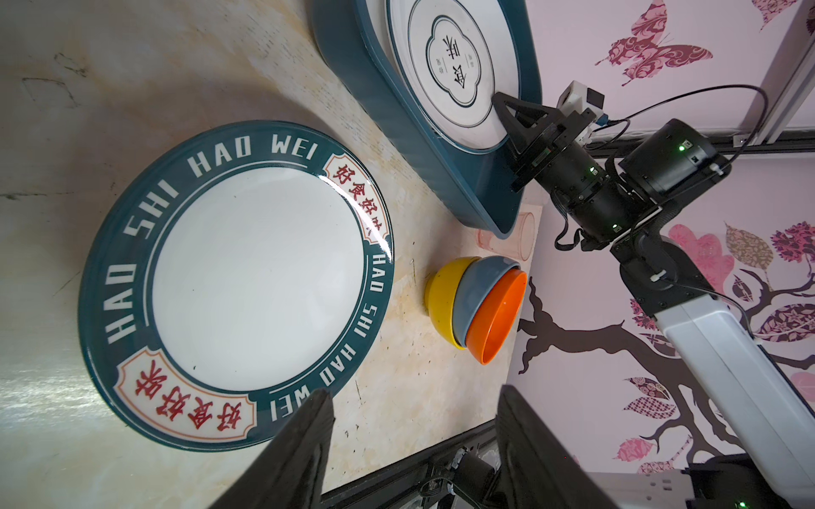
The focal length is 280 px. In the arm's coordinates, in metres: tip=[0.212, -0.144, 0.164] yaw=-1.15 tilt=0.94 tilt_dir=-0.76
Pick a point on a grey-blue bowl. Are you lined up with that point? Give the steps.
Grey-blue bowl: pixel (482, 274)
Spot straight below the gripper: (227, 305)
Offset right in the picture ≈ 0.224 m
Offset up in the picture ≈ -0.015 m, ignoring height (the point only appears above the landing spot because of the viewpoint)
Picture right, in the arm's axes = (cos(yaw), sin(yaw)) = (cos(-1.15), sin(-1.15)) = (0.408, -0.913)
Picture up, in the arm's axes = (-sin(yaw), cos(yaw)) = (0.913, 0.408)
Move = offset right · picture right + offset up · picture up = 0.224 · (0.408, -0.913) + (-0.015) · (0.913, 0.408) = (0.078, -0.211) m
New position = tip + move = (0.212, -0.144) + (0.078, -0.211) = (0.290, -0.355) m
Length of the move = √(0.078² + (-0.211)²) = 0.225 m
Lined up (within 0.02 m)? 0.225 ≥ 0.02, so no
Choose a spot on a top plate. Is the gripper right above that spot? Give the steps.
Top plate: pixel (239, 276)
Spot straight below the gripper: (227, 305)
Offset right in the picture ≈ 0.008 m
Offset up in the picture ≈ 0.016 m
Picture right, in the arm's axes = (cos(yaw), sin(yaw)) = (cos(-1.15), sin(-1.15)) = (0.408, -0.913)
Picture up, in the arm's axes = (-sin(yaw), cos(yaw)) = (0.913, 0.408)
Move = offset right · picture right + offset up · picture up = 0.008 · (0.408, -0.913) + 0.016 · (0.913, 0.408) = (0.018, -0.001) m
New position = tip + move = (0.212, -0.144) + (0.018, -0.001) = (0.230, -0.145) m
Length of the move = √(0.018² + (-0.001)²) = 0.018 m
Lined up (within 0.02 m)? 0.018 < 0.02, so yes
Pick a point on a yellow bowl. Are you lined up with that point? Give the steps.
Yellow bowl: pixel (442, 285)
Spot straight below the gripper: (227, 305)
Offset right in the picture ≈ 0.219 m
Offset up in the picture ≈ -0.033 m, ignoring height (the point only appears above the landing spot because of the viewpoint)
Picture right, in the arm's axes = (cos(yaw), sin(yaw)) = (cos(-1.15), sin(-1.15)) = (0.408, -0.913)
Picture up, in the arm's axes = (-sin(yaw), cos(yaw)) = (0.913, 0.408)
Move = offset right · picture right + offset up · picture up = 0.219 · (0.408, -0.913) + (-0.033) · (0.913, 0.408) = (0.059, -0.213) m
New position = tip + move = (0.212, -0.144) + (0.059, -0.213) = (0.271, -0.357) m
Length of the move = √(0.059² + (-0.213)²) = 0.221 m
Lined up (within 0.02 m)? 0.221 ≥ 0.02, so no
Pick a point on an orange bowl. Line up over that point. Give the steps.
Orange bowl: pixel (488, 327)
Spot straight below the gripper: (227, 305)
Offset right in the picture ≈ 0.202 m
Offset up in the picture ≈ -0.061 m
Picture right, in the arm's axes = (cos(yaw), sin(yaw)) = (cos(-1.15), sin(-1.15)) = (0.408, -0.913)
Picture up, in the arm's axes = (-sin(yaw), cos(yaw)) = (0.913, 0.408)
Move = offset right · picture right + offset up · picture up = 0.202 · (0.408, -0.913) + (-0.061) · (0.913, 0.408) = (0.027, -0.209) m
New position = tip + move = (0.212, -0.144) + (0.027, -0.209) = (0.239, -0.353) m
Length of the move = √(0.027² + (-0.209)²) = 0.211 m
Lined up before the move (within 0.02 m)? 0.211 ≥ 0.02, so no
